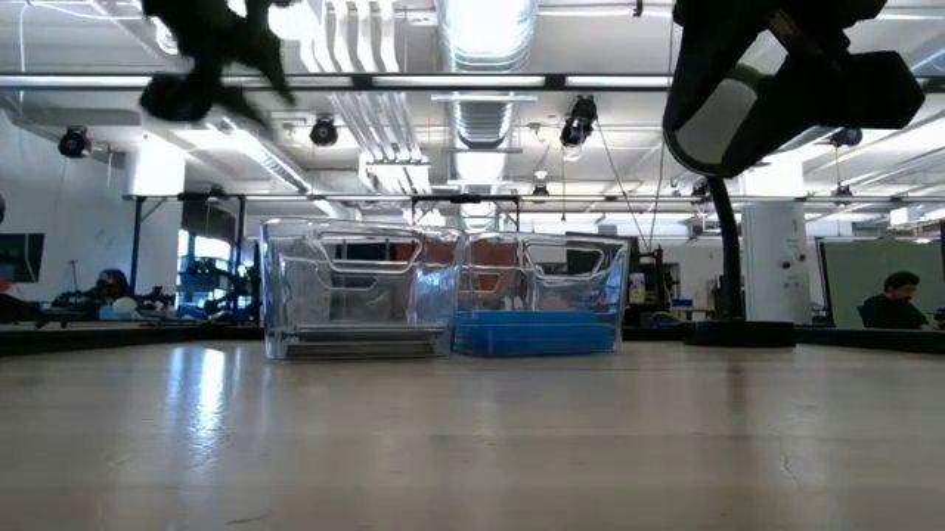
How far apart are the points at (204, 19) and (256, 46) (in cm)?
4.6
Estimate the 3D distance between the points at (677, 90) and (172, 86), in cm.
45.3
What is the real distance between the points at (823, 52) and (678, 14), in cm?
9.0
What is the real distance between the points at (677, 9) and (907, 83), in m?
0.13
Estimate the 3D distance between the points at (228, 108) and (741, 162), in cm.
43.4
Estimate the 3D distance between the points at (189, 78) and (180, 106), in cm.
4.1
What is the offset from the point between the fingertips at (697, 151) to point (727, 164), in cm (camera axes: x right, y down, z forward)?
2.0, 0.6, 0.8
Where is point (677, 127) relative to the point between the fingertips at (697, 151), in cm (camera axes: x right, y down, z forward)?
-1.8, -0.9, -1.5
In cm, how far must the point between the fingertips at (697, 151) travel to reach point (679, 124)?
2.5
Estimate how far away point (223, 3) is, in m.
0.47
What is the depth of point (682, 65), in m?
0.25
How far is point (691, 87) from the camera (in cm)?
24.5
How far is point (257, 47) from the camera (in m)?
0.44
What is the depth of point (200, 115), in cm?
50.8
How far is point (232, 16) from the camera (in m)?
0.47
